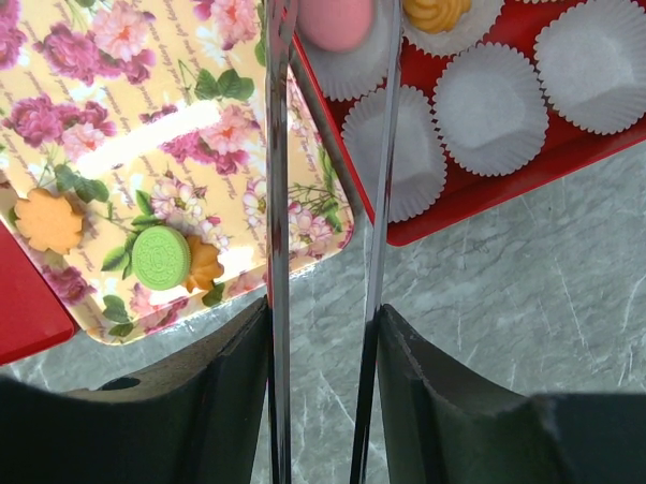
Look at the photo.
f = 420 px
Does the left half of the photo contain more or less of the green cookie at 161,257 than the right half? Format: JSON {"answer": "more"}
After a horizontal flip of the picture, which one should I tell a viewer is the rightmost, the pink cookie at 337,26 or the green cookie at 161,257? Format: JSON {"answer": "the green cookie"}
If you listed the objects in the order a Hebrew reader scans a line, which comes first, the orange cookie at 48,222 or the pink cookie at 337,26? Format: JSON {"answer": "the pink cookie"}
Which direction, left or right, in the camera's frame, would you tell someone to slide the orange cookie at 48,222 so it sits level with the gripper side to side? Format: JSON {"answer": "right"}
